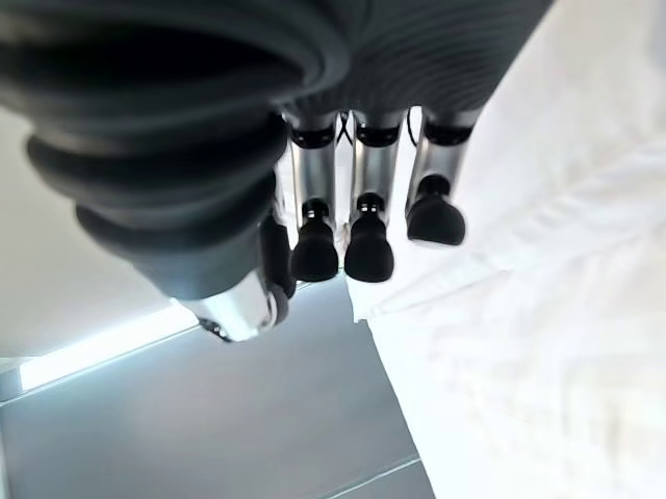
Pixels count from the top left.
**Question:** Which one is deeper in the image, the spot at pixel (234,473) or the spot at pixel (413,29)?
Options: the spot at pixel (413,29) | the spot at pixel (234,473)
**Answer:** the spot at pixel (234,473)

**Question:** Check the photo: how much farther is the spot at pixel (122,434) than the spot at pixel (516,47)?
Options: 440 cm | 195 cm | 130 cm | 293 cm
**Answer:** 130 cm

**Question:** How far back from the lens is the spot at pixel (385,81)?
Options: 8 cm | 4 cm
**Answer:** 8 cm

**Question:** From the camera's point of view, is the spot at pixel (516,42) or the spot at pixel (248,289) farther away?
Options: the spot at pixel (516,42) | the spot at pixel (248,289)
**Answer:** the spot at pixel (248,289)

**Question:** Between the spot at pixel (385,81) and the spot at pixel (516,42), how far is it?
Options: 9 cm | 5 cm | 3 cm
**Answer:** 3 cm

